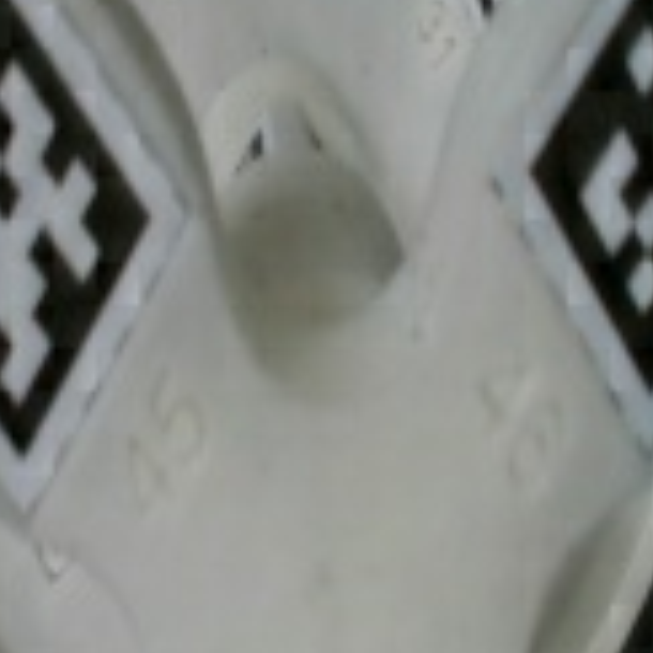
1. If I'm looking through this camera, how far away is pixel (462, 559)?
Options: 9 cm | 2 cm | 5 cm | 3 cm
9 cm
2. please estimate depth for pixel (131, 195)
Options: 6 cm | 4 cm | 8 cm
8 cm
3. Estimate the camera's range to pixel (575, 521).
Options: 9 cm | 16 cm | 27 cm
9 cm
